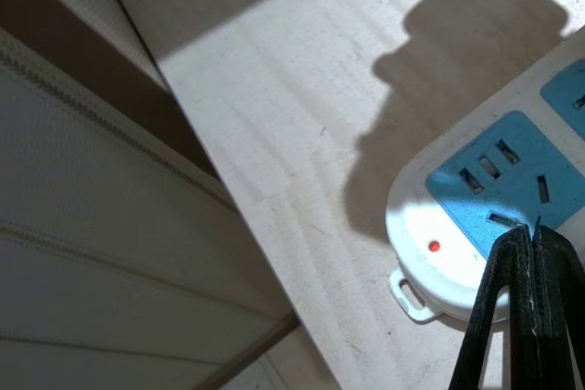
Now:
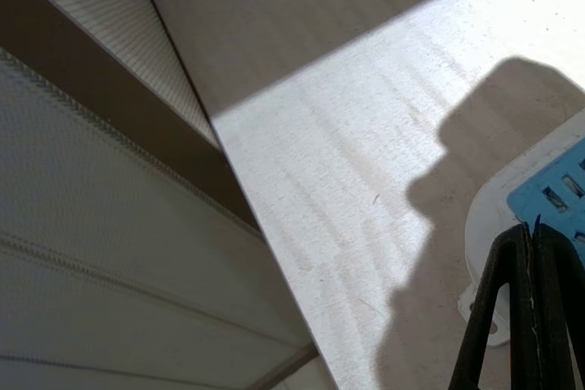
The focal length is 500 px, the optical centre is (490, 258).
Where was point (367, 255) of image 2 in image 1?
[316, 184]
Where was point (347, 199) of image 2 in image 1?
[295, 133]
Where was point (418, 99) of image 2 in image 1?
[360, 35]
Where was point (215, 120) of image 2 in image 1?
[162, 63]
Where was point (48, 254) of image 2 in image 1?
[10, 225]
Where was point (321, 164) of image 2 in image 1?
[269, 101]
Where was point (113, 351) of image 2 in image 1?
[89, 325]
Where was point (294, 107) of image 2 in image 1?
[240, 48]
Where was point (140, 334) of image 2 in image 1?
[115, 307]
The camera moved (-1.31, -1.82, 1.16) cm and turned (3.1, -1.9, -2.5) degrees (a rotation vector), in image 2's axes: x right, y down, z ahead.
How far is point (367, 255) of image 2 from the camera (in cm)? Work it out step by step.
Match in image 1: (316, 184)
Lens distortion: small
Without the rotation = (316, 184) rotated by (-3.1, 1.9, 2.5) degrees = (338, 205)
Disparity in y = 205 − 255 = -50 px
Pixels from centre = 205 − 258 = -53 px
Depth = (focal length × move down − pixels from centre × move ahead) / disparity = (500 × (-1.82) − (-53) × 1.16) / (-50) = (-910 − (-61.48)) / (-50) = -848.52 / (-50) = 17.0 cm
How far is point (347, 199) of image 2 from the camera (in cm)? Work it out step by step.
Match in image 1: (295, 133)
Lens distortion: small
Without the rotation = (295, 133) rotated by (-3.1, 1.9, 2.5) degrees = (321, 155)
Disparity in y = 155 − 199 = -44 px
Pixels from centre = 155 − 258 = -103 px
Depth = (focal length × move down − pixels from centre × move ahead) / disparity = (500 × (-1.82) − (-103) × 1.16) / (-44) = (-910 − (-119.48)) / (-44) = -790.52 / (-44) = 18.0 cm
